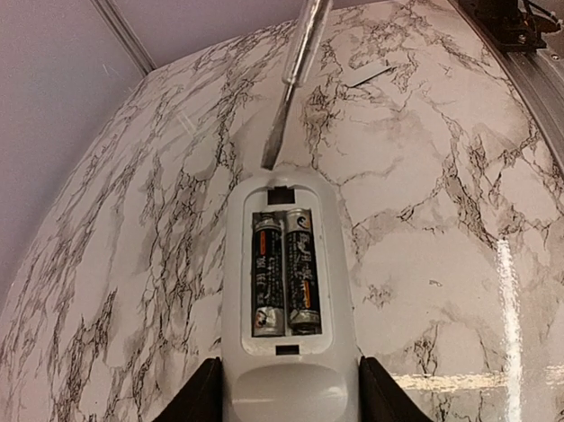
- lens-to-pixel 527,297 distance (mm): 130
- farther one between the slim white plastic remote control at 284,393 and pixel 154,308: pixel 154,308
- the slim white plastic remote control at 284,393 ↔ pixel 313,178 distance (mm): 83
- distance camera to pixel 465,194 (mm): 184
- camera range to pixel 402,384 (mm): 134
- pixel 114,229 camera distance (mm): 315
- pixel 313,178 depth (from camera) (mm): 125
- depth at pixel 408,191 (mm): 204
